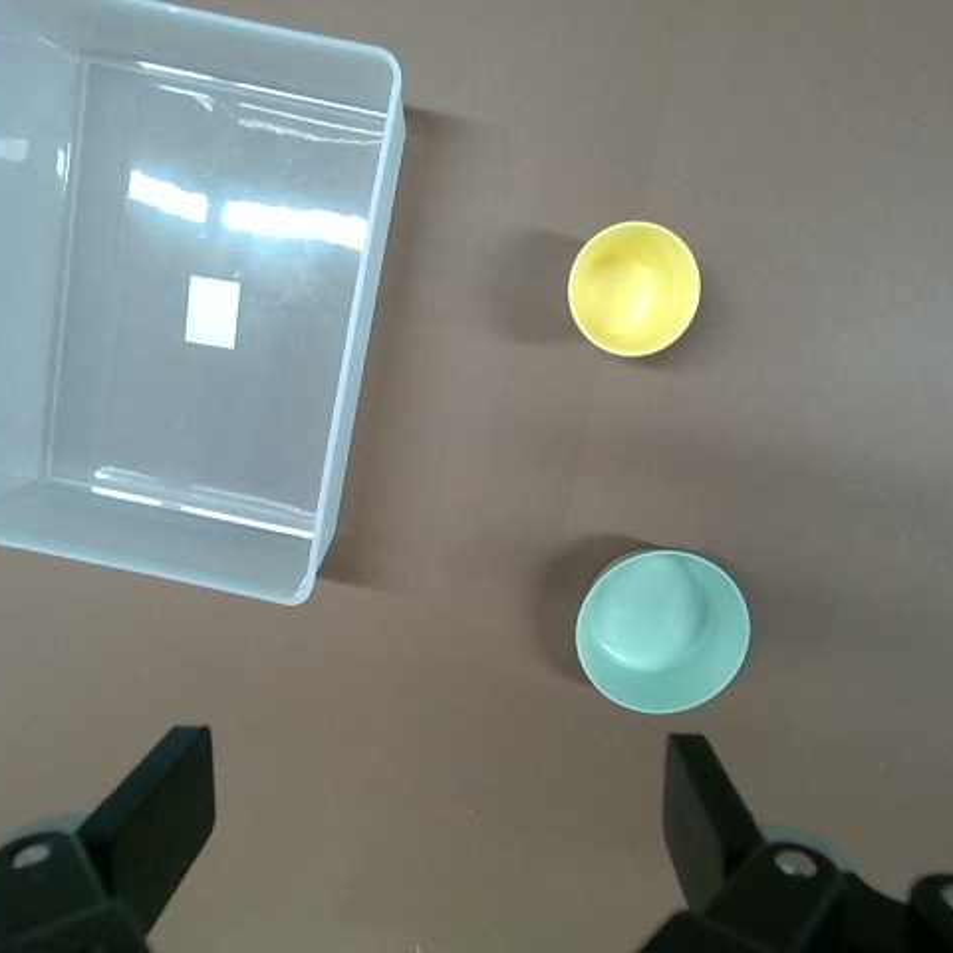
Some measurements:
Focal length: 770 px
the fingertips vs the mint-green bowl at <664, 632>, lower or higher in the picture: lower
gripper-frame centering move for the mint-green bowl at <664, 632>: 14.1 cm to the right, 8.4 cm down
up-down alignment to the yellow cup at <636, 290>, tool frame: 16.3 cm up
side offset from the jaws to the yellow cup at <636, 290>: 11.0 cm to the right
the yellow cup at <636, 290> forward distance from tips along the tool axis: 37.7 cm
